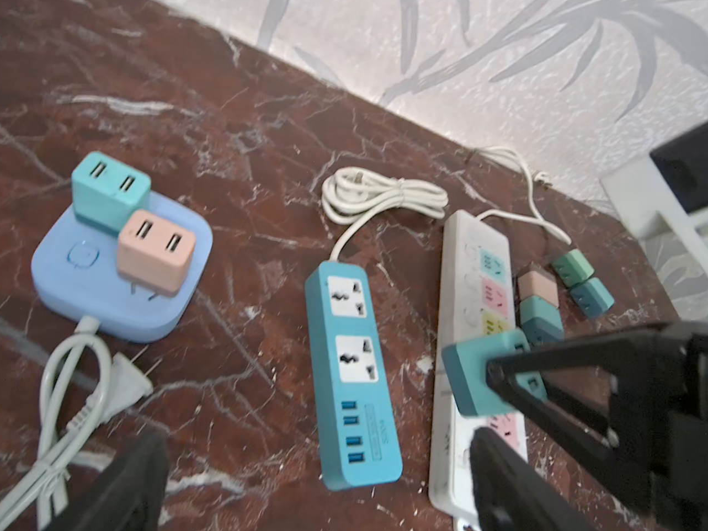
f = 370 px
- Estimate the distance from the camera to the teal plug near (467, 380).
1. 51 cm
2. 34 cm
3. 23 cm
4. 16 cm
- 3
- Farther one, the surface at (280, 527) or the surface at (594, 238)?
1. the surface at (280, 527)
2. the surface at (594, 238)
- 2
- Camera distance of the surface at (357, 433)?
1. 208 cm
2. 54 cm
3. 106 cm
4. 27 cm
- 4
